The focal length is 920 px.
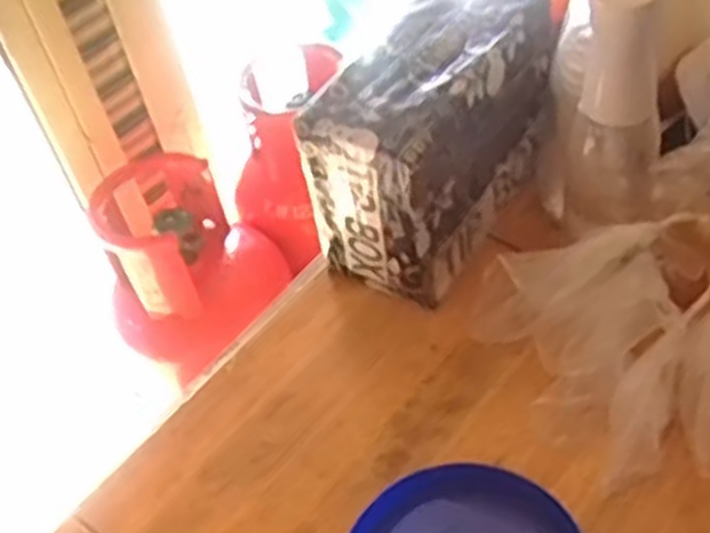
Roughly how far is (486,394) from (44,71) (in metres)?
0.839

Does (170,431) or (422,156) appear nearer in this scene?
(422,156)

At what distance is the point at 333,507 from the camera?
2.169 ft

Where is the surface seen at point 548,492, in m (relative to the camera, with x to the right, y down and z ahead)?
(0.132, 0.154, 0.617)

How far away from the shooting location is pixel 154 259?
1.326 m

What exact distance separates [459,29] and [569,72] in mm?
109

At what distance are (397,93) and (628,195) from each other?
204 millimetres

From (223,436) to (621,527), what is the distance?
30.3 cm

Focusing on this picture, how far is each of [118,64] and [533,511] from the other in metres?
1.019

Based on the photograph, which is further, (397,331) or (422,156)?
(397,331)

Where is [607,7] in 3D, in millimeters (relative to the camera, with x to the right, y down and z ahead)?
(155, -159, 568)

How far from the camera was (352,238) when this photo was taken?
737mm

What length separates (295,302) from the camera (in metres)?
0.790

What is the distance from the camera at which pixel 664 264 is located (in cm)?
71.3

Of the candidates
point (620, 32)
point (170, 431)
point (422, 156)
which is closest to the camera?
point (620, 32)

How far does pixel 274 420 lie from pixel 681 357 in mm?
310

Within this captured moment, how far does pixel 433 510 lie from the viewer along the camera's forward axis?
0.617 m

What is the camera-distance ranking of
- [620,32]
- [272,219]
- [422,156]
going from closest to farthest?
[620,32]
[422,156]
[272,219]

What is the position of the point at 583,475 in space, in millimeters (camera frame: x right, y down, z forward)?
(164, 149, 645)

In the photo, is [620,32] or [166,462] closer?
[620,32]

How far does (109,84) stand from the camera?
140.4cm

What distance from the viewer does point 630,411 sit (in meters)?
0.646

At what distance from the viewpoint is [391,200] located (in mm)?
676
